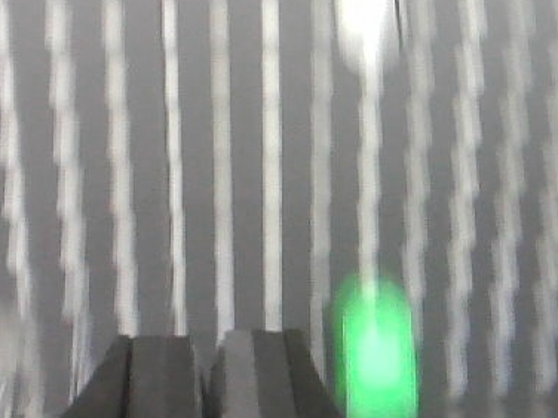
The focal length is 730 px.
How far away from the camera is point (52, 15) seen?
20.9 centimetres

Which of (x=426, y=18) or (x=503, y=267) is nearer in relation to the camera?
(x=426, y=18)

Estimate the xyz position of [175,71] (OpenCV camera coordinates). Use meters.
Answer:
(-0.031, -0.042, 0.219)

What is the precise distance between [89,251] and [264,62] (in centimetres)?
8.0

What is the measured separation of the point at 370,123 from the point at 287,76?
30mm

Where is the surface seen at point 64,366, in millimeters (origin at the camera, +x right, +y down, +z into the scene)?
(-69, 51, 230)

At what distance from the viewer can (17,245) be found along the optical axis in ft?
0.722

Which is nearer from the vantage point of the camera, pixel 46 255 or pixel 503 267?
pixel 46 255

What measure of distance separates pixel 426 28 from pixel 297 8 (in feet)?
0.131

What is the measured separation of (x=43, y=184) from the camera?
0.218 m

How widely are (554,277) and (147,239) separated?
0.440ft

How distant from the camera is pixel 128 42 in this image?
8.43 inches

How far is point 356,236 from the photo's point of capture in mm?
237

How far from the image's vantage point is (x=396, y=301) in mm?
243

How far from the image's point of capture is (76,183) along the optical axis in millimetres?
220

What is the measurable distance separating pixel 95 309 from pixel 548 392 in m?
0.157

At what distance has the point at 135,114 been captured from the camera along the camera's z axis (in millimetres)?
219

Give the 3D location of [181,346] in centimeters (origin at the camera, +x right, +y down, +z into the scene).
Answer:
(-1.4, 2.0, 10.6)

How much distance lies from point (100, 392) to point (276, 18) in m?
0.153

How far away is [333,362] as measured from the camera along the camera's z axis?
0.806 ft
